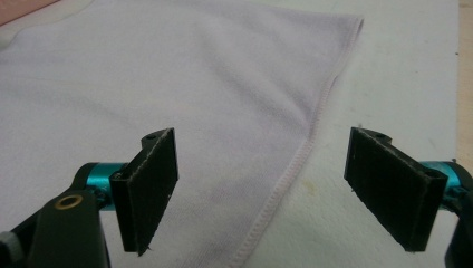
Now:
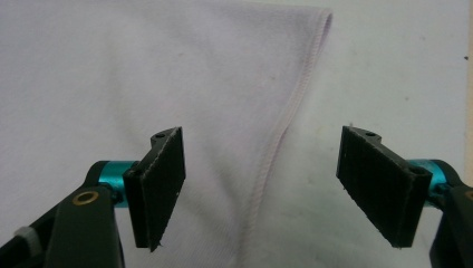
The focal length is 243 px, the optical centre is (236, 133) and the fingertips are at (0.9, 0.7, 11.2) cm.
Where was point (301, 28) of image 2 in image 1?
[341, 27]
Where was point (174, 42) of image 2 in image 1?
[248, 31]
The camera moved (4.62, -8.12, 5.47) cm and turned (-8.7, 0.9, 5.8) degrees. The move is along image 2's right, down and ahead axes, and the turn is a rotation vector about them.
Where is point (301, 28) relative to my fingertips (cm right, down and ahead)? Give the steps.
Same point in image 1: (341, 27)
Lens distortion: small
With the camera's turn undone = (341, 27) rotated by (8.7, -0.9, -5.8) degrees = (331, -31)
Shift in y = -31 - 28 = -59 px
Pixels from centre = -31 - 133 = -164 px
Depth = (focal length * move down - pixels from centre * move ahead) / shift = (243 * (-8.12) - (-164) * 5.47) / (-59) = (-1973.16 - (-897.08)) / (-59) = -1076.08 / (-59) = 18.2 cm
Right of the camera = (x - centre x) * depth / focal length = (301 - 236) * 18.2 / 243 = 4.9 cm
Down from the camera = (y - centre y) * depth / focal length = (28 - 133) * 18.2 / 243 = -7.9 cm
Offset = (right, down, depth) - fingertips = (4.9, -7.9, 18.2) - (0.9, 0.7, 11.2) = (4.0, -8.6, 7.0) cm
Would closing now pinch that exact spot? no
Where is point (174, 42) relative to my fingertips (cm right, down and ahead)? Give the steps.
Same point in image 1: (248, 31)
Lens distortion: small
With the camera's turn undone = (248, 31) rotated by (8.7, -0.9, -5.8) degrees = (232, -16)
Shift in x = 232 - 174 = 58 px
Pixels from centre = 232 - 236 = -4 px
Depth = (focal length * move right - pixels from centre * move ahead) / shift = (243 * 4.62 - (-4) * 5.47) / 58 = (1122.66 - (-21.88)) / 58 = 1144.54 / 58 = 19.7 cm
Right of the camera = (x - centre x) * depth / focal length = (174 - 236) * 19.7 / 243 = -5.0 cm
Down from the camera = (y - centre y) * depth / focal length = (42 - 133) * 19.7 / 243 = -7.4 cm
Offset = (right, down, depth) - fingertips = (-5.0, -7.4, 19.7) - (0.9, 0.7, 11.2) = (-5.9, -8.1, 8.5) cm
Would closing now pinch that exact spot? no
